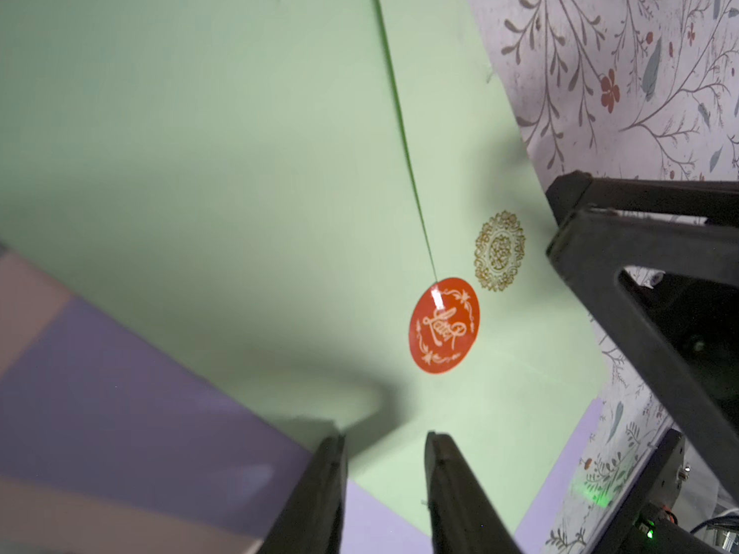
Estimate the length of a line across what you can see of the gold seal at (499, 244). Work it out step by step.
Physical size ≈ 2.5 cm
Opposite edges: (497, 291), (501, 211)
Apparent size = √((501 - 497)² + (291 - 211)²) = 80 px
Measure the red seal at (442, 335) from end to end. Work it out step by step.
Physical size ≈ 2.7 cm
Opposite edges: (435, 373), (453, 277)
Apparent size = √((453 - 435)² + (373 - 277)²) = 98 px
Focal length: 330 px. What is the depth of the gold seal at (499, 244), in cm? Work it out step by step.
Depth = focal length × physical size / apparent size = 330 × 2.5 / 80 = 10.3 cm
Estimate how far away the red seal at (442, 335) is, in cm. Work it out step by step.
Depth = focal length × physical size / apparent size = 330 × 2.7 / 98 = 9.1 cm
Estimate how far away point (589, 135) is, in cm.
14.9
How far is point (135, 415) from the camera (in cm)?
6.1
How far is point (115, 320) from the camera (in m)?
0.056
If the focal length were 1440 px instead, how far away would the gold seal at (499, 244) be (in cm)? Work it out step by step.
Depth = focal length × physical size / apparent size = 1440 × 2.5 / 80 = 45.0 cm
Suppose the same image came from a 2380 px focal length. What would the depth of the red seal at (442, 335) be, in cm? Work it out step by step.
Depth = focal length × physical size / apparent size = 2380 × 2.7 / 98 = 65.6 cm
